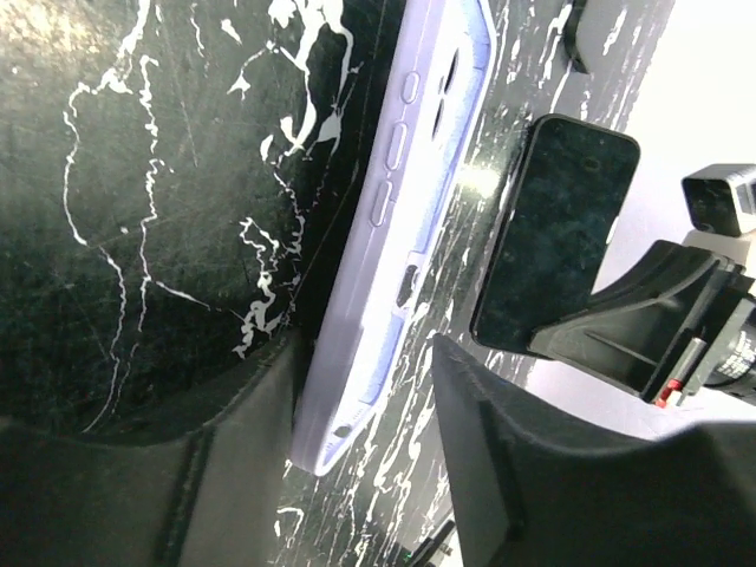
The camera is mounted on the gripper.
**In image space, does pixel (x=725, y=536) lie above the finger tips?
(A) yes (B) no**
(B)

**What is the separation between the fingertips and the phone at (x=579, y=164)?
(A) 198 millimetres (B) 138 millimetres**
(A)

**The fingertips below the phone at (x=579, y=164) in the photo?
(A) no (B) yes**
(B)

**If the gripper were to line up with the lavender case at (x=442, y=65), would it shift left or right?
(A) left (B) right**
(B)

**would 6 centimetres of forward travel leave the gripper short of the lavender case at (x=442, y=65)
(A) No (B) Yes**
(A)

